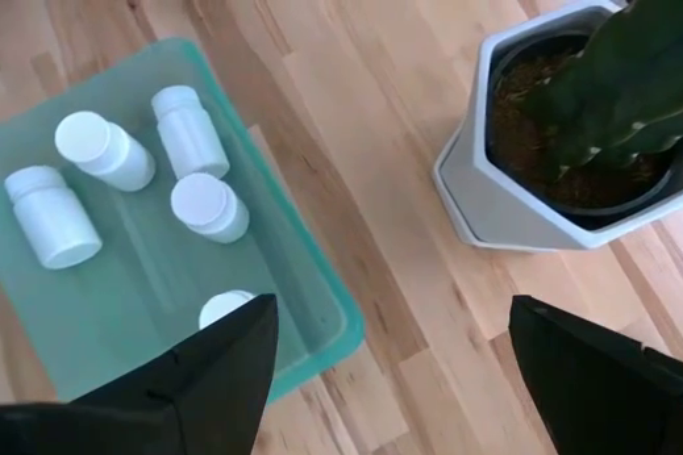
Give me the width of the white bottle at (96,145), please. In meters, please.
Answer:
Roughly 0.039 m.
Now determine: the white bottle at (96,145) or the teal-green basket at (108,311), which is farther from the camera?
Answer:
The teal-green basket.
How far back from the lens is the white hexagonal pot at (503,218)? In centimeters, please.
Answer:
Roughly 26.6 cm.
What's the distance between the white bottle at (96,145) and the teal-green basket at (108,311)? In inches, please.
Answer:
Roughly 5.2 in.
